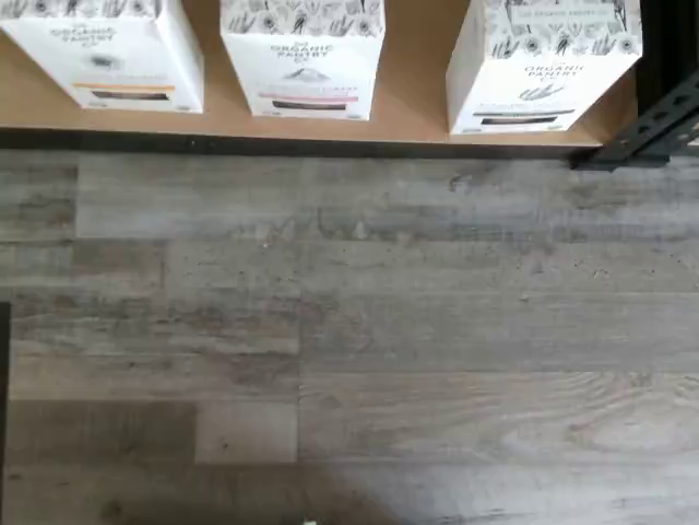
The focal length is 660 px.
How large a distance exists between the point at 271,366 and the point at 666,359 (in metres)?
0.432

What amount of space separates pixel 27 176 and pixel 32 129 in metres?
0.075

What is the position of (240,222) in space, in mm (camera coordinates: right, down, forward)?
(-131, -58, 729)

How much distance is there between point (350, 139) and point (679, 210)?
38.4 centimetres

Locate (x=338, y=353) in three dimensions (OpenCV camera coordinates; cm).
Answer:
(-2.3, 8.6, 71.2)

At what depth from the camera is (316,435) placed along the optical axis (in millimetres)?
701

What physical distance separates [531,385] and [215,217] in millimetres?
392

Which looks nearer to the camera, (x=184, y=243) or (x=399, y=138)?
(x=399, y=138)

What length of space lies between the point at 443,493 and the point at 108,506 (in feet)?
1.147

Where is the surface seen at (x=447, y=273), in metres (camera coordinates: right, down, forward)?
(0.098, -0.001, 0.728)

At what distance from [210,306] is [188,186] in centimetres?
13.7

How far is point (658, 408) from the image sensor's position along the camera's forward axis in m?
0.719

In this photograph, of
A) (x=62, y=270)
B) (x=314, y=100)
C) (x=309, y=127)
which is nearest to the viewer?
(x=314, y=100)

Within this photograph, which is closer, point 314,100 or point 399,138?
point 314,100

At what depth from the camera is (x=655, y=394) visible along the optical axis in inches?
28.39

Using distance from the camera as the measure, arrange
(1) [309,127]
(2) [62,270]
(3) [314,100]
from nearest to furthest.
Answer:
(3) [314,100] < (1) [309,127] < (2) [62,270]

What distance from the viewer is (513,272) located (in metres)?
0.731

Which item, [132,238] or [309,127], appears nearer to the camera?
[309,127]

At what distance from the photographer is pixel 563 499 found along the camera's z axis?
703 mm

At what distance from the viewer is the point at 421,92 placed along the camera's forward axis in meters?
0.682

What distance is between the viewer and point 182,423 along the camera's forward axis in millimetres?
699

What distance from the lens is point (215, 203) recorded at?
0.731 meters

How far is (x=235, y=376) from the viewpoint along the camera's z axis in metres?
0.706
